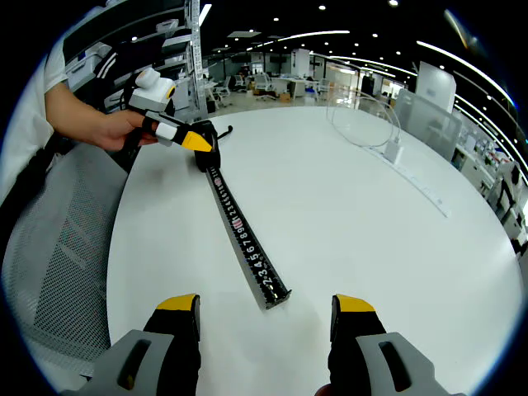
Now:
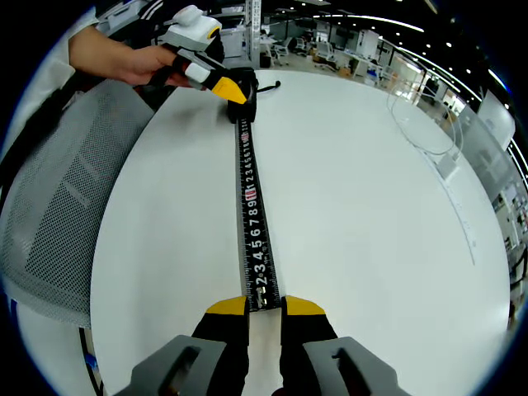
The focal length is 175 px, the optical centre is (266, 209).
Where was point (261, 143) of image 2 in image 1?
[233, 183]
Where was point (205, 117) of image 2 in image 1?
[177, 170]
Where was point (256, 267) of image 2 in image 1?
[260, 273]
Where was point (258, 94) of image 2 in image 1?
[218, 141]
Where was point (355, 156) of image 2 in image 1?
[310, 172]
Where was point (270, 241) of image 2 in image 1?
[264, 251]
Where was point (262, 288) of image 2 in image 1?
[269, 286]
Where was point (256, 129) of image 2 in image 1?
[225, 173]
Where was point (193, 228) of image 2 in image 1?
[198, 260]
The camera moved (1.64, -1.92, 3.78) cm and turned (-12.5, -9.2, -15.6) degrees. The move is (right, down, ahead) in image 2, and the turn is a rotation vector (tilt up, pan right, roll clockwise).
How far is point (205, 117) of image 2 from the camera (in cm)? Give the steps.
Match in image 1: (177, 170)
Lens distortion: too large to triangulate
Depth ≈ 27.0 cm
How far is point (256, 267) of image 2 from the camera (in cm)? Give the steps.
Match in image 1: (260, 273)
Lens distortion: small
Without the rotation = (260, 273) rotated by (12.5, 9.2, 15.6) degrees = (276, 233)
Shift in y = 233 - 267 = -34 px
Pixels from centre = 233 - 209 = 24 px
Depth = (focal length · move down - pixels from centre · move ahead) / shift = (175 · (-1.92) - 24 · 3.78) / (-34) = (-336 - 90.72) / (-34) = -426.72 / (-34) = 12.6 cm
